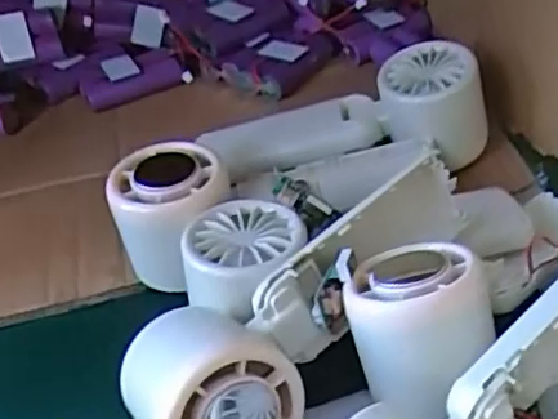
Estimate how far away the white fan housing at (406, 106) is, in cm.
41.4
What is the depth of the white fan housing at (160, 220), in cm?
36.2
